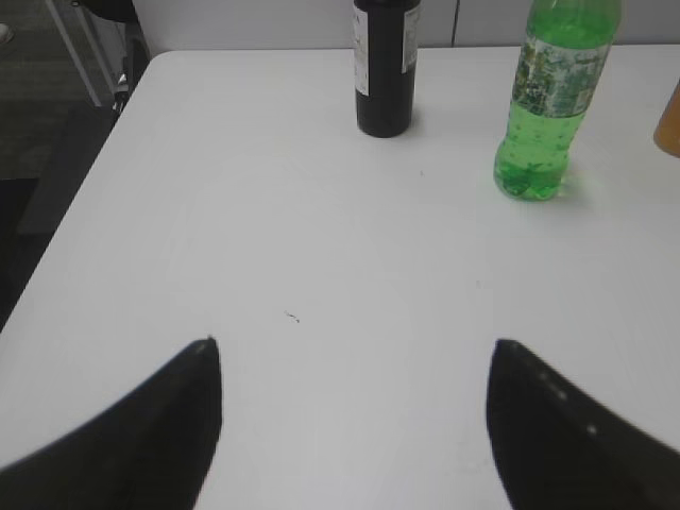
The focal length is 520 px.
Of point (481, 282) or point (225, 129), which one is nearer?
point (481, 282)

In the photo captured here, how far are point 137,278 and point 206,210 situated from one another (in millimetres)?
85

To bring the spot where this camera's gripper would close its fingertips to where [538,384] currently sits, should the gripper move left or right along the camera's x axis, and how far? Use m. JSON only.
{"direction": "right", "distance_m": 0.033}

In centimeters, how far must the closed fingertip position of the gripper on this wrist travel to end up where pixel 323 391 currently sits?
23.1

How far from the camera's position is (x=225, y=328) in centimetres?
37.2

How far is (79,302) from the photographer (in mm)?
386

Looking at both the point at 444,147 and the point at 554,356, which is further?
the point at 444,147

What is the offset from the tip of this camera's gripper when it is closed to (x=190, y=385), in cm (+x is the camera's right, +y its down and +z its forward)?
(-3.1, -0.5, -2.2)

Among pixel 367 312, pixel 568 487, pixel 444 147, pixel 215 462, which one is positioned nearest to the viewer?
pixel 568 487

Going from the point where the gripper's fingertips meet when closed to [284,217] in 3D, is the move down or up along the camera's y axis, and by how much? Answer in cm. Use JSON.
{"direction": "up", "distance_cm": 5.2}

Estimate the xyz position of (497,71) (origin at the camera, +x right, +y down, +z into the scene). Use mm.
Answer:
(180, -197, 611)

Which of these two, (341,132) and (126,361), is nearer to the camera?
(126,361)

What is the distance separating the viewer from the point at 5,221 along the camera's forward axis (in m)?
0.62

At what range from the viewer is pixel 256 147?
512mm

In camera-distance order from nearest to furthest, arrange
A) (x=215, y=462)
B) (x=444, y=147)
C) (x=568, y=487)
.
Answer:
(x=568, y=487) → (x=215, y=462) → (x=444, y=147)

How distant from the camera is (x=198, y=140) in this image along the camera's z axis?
0.52 m

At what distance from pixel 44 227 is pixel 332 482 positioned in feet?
1.27

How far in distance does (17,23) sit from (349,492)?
8.438ft

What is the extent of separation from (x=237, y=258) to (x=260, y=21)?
340 mm

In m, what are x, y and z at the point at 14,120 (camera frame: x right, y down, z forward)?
(-1.099, -0.400, 1.758)

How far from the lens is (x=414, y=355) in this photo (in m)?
0.36

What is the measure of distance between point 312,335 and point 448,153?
24.1cm

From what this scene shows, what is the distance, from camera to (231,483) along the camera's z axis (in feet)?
0.99

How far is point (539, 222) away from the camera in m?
0.45

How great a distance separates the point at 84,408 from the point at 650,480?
1.120 feet

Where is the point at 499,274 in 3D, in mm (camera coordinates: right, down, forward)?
(122, 27, 407)

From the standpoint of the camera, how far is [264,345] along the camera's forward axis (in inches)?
14.31
